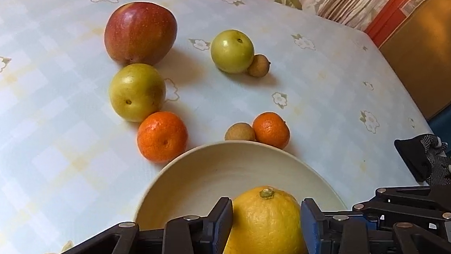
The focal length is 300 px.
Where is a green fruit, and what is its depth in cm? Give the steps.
Location: (231, 47)
Endpoints: (210, 51), (254, 51)
Span in the image = 254 - 210 = 44 px
True span ~ 4.6 cm
Distance = focal length * true span / span in the image = 300 * 4.6 / 44 = 31.4 cm
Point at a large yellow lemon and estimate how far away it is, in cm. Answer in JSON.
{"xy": [266, 232], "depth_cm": 14.6}
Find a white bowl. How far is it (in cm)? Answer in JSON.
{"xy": [211, 172], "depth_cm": 22.7}
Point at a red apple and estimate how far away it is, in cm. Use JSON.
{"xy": [139, 33], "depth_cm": 22.3}
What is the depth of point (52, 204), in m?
0.159
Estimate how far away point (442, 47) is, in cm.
72.5
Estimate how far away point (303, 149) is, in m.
0.318
